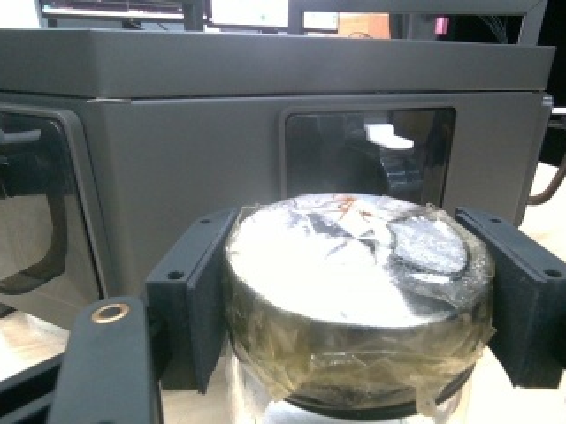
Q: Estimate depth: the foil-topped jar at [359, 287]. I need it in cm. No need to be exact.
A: 7
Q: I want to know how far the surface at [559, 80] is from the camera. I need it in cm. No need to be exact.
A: 120
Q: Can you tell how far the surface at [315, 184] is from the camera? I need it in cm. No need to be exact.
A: 17
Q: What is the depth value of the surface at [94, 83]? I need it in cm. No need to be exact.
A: 12
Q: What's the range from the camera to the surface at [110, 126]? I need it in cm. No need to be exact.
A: 12
